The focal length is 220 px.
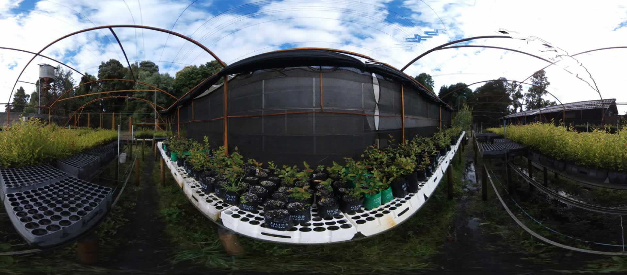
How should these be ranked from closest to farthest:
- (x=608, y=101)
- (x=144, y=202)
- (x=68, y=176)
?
(x=68, y=176)
(x=144, y=202)
(x=608, y=101)

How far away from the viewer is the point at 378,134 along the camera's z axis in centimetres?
516

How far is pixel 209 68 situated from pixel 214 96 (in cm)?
1651

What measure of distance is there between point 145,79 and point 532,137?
27377mm

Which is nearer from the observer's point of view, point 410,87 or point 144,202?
point 144,202

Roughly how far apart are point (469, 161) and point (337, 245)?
10482mm

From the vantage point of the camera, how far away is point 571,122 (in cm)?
1558

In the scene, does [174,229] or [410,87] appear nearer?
[174,229]

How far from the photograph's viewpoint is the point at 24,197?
2709 mm

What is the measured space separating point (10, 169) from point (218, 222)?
400cm

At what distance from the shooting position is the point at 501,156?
5676mm

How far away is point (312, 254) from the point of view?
95.0 inches

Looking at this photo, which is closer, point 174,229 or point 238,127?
point 174,229

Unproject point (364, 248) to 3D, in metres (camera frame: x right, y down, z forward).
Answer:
(0.60, 1.30, 2.60)

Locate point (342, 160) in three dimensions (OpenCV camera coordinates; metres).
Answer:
(0.57, 0.46, 4.41)

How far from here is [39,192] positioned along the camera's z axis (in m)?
2.86

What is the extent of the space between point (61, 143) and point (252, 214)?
16.7 feet

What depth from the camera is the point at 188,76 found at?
20.4m

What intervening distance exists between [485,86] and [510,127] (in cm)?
2841

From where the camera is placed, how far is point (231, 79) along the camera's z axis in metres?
5.11

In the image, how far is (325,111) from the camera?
420cm

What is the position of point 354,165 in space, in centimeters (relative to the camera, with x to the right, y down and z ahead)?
(61, 42, 329)

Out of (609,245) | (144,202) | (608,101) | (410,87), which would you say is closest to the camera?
(609,245)
